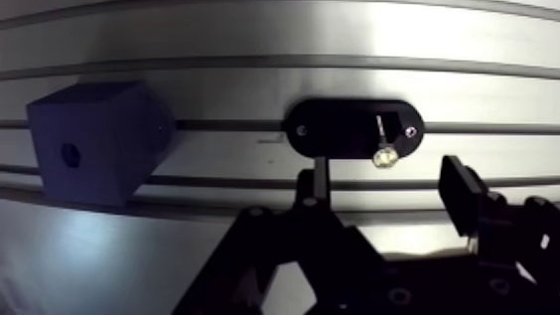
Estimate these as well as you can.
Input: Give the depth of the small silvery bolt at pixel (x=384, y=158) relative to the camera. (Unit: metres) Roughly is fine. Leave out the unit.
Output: 0.25
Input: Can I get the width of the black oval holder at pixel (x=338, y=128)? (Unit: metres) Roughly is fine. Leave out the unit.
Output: 0.04
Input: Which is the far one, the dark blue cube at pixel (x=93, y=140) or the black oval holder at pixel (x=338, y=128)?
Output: black oval holder
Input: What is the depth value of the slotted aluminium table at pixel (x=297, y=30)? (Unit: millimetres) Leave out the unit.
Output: 268
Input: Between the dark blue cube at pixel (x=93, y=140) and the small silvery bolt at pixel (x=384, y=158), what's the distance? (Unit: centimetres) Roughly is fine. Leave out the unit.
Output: 19
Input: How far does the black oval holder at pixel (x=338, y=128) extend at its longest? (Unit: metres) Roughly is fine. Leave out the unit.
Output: 0.11
